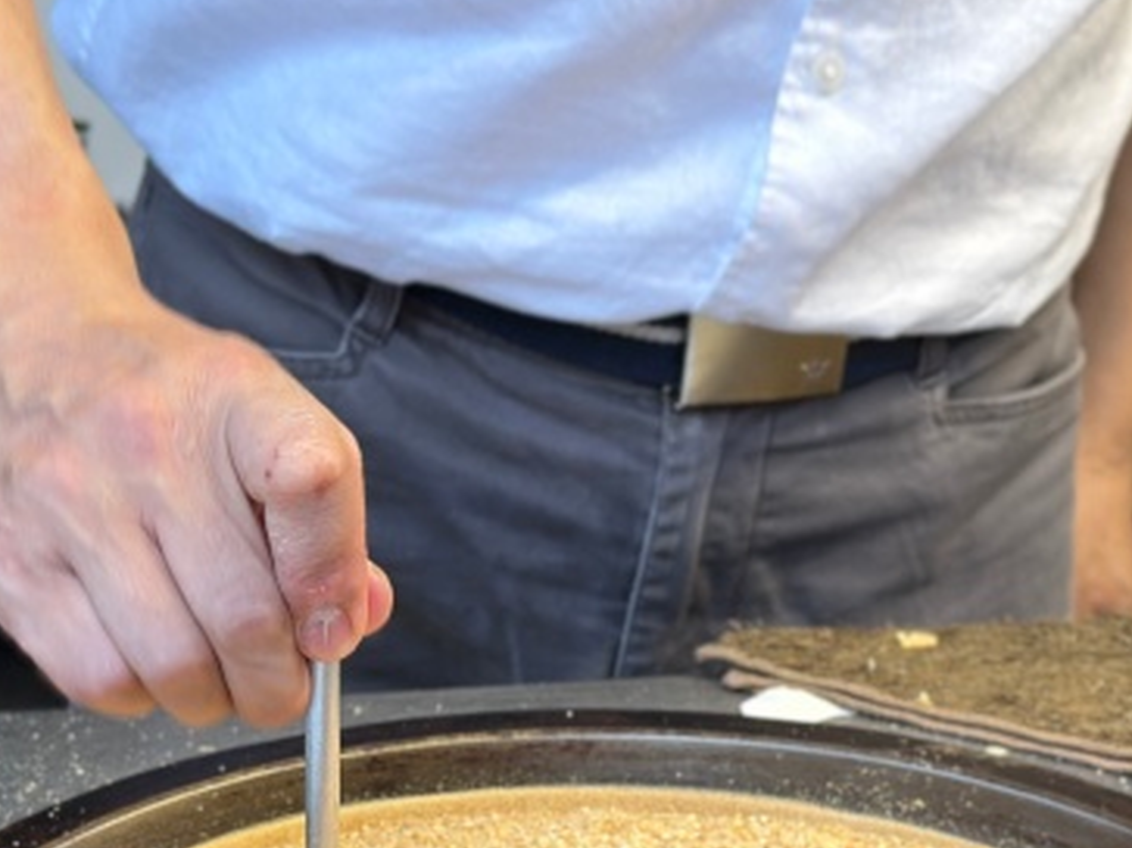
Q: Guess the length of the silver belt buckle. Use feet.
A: about 0.2 ft
